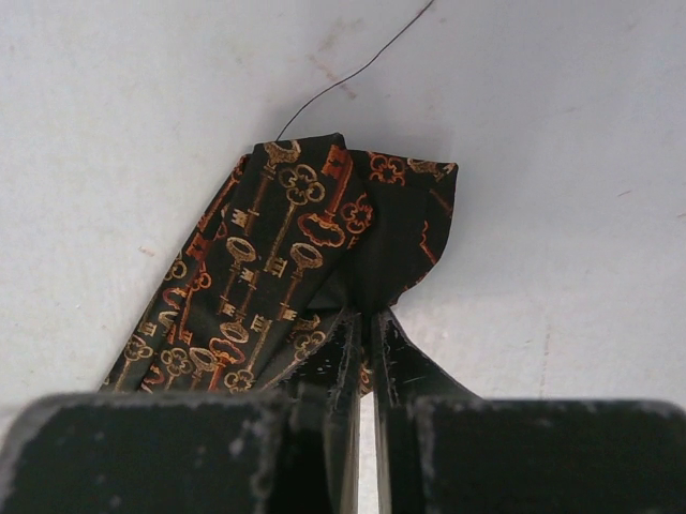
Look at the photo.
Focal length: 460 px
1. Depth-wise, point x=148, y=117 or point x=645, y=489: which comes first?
point x=645, y=489
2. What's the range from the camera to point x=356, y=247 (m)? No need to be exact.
0.13
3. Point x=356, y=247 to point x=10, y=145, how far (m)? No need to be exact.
0.10
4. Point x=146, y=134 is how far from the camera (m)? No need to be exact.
0.13
